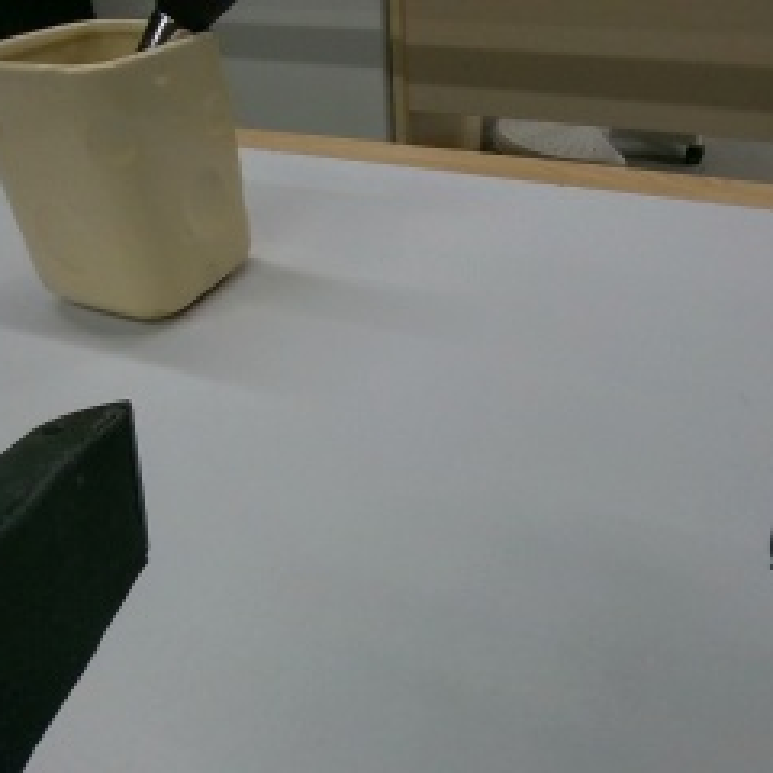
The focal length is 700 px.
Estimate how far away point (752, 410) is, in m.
0.25
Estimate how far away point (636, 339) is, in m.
0.28
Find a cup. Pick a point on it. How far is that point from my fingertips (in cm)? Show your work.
Where the fingertips would meet: at (450, 427), depth ~ 11.2 cm
Cup: at (111, 162), depth ~ 26.1 cm
Forward = object depth - fingertip depth = 26.1 - 11.2 = 14.9 cm
Right of the fingertips ~ -11.5 cm
Down from the fingertips ~ -9.0 cm
Straight-line distance = sqrt(forward**2 + right**2 + down**2) = sqrt(14.9**2 + (-11.5)**2 + (-9.0)**2) = 20.9 cm
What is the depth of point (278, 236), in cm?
37.8
